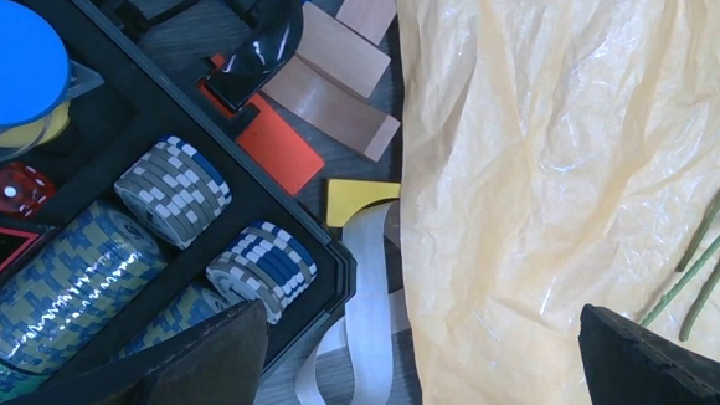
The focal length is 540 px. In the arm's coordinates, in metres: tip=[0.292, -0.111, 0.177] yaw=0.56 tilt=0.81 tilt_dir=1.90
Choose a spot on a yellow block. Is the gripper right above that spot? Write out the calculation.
Yellow block: at (351, 193)
Going straight down, the gripper lands at: (359, 255)
Gap right in the image ≈ -0.004 m
Gap up in the image ≈ 0.033 m
Image right, in the arm's axes = (cos(yaw), sin(yaw)) = (cos(0.56), sin(0.56)) = (0.847, 0.531)
Image up, in the arm's axes = (-sin(yaw), cos(yaw)) = (-0.531, 0.847)
Move = gap right × image right + gap up × image up = -0.004 × (0.847, 0.531) + 0.033 × (-0.531, 0.847) = (-0.021, 0.026) m
New position = tip + move = (0.292, -0.111) + (-0.021, 0.026) = (0.271, -0.085) m
Length of the move = √((-0.021)² + 0.026²) = 0.033 m
Lined up (within 0.02 m)? 0.033 ≥ 0.02, so no
